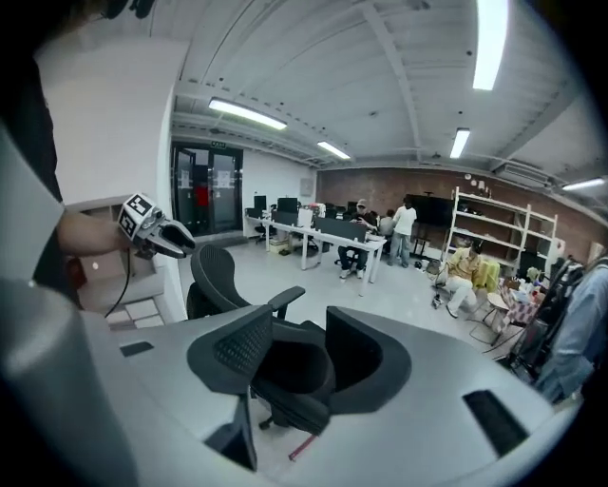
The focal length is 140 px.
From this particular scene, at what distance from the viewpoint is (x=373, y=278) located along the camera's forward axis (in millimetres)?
2294

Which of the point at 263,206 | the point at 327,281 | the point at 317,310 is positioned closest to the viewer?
the point at 317,310

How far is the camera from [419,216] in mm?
3178

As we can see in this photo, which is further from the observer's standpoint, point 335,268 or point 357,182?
point 357,182

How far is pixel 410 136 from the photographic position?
2194 mm

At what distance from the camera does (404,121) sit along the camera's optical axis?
179.0 centimetres

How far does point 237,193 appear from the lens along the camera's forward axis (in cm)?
381.4

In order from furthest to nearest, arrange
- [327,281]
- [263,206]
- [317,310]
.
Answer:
[263,206]
[327,281]
[317,310]

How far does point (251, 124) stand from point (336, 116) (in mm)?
1673

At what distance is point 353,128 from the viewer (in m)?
2.500

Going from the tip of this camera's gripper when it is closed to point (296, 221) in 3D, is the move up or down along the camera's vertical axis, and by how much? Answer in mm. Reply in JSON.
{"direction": "up", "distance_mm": 361}

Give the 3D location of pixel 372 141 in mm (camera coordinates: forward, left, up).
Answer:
(2892, -1740, 2348)

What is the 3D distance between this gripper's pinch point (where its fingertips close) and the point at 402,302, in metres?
2.381

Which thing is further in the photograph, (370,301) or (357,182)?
(357,182)

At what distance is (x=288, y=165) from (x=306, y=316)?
456.5 cm

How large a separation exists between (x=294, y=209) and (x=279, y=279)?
127.9cm

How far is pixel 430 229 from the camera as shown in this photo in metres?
3.105

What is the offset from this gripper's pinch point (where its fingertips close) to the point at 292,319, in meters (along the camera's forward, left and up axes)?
(1.406, 0.094, -0.868)

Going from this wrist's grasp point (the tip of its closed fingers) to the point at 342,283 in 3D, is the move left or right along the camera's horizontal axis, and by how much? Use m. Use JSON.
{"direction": "right", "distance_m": 0.691}

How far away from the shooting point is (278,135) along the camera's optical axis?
2906 mm

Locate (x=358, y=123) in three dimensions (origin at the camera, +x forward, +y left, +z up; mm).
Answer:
(2241, -1114, 2223)

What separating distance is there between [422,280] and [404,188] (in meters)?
2.629

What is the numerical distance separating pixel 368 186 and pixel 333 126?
2342 mm

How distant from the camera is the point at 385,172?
381.0 cm

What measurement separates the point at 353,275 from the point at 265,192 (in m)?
3.459

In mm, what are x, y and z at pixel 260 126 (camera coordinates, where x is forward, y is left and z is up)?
(2528, 843, 2333)

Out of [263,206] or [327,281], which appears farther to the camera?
[263,206]
